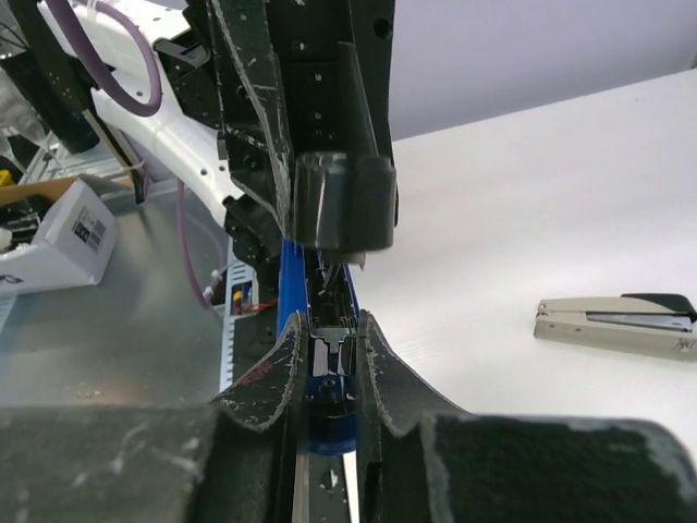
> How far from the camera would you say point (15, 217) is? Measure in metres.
0.629 metres
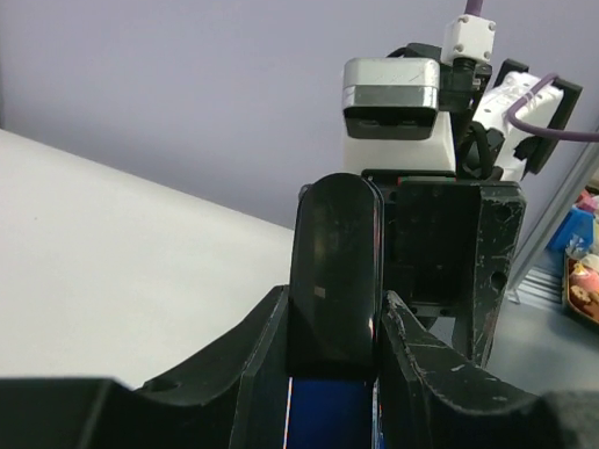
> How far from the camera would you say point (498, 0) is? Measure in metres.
0.650 metres
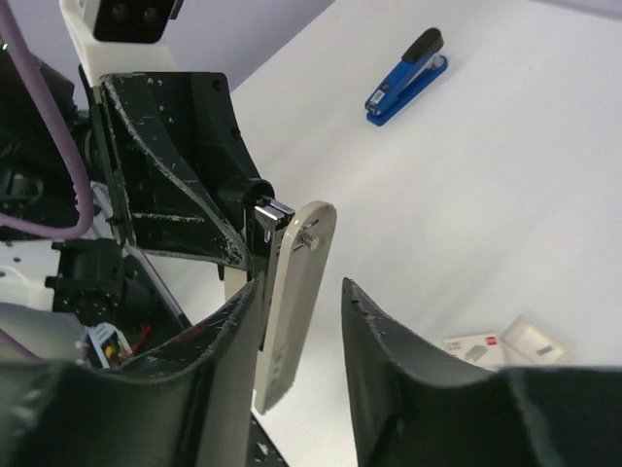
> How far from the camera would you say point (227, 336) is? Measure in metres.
0.089 metres
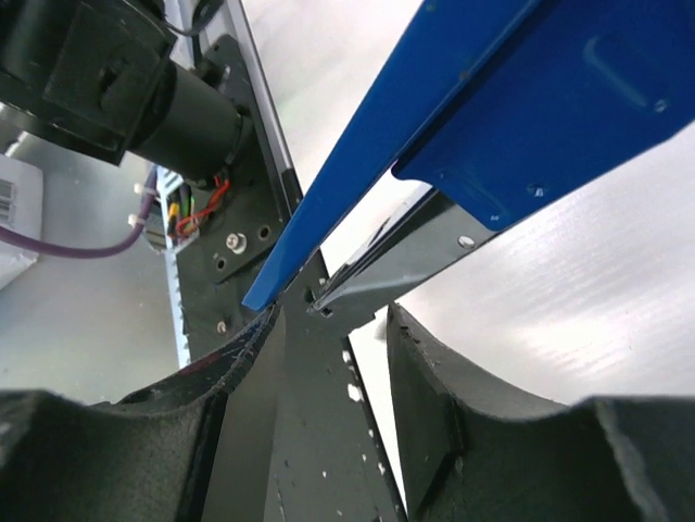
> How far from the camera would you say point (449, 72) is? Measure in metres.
0.062 metres
